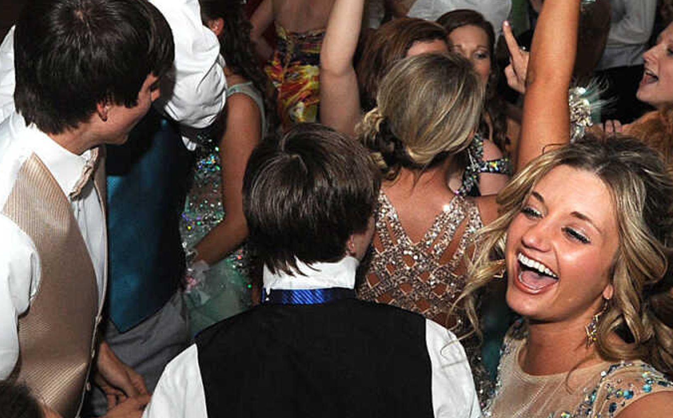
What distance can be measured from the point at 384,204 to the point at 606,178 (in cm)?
74

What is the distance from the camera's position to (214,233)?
265 centimetres

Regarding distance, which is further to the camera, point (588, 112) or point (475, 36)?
point (475, 36)

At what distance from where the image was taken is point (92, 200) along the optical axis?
1942 millimetres

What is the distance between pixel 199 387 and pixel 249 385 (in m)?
0.09

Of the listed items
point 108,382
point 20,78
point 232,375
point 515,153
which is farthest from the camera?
point 515,153

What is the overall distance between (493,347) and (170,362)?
110 cm

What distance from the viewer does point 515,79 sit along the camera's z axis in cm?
254

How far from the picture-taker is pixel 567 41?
2062mm

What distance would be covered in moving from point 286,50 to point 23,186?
267 centimetres

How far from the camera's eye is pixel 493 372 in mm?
2432

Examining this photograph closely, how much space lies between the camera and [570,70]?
6.88 ft

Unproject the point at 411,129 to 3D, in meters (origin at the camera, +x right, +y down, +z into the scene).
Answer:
(0.17, -0.18, 2.25)

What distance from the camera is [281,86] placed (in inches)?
164

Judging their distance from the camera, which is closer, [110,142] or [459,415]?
[459,415]

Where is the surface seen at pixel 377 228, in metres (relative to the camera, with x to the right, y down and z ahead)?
(0.09, 0.05, 2.27)

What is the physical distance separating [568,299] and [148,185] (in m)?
1.19

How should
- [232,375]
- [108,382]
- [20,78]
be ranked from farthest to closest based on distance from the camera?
[108,382]
[20,78]
[232,375]

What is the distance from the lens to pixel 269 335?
1505 mm

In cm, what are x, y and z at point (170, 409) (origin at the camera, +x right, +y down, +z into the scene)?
(-27, 33, 154)

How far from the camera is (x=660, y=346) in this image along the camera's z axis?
5.32 feet

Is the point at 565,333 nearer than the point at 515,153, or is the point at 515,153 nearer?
the point at 565,333

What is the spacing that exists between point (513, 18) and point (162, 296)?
395cm
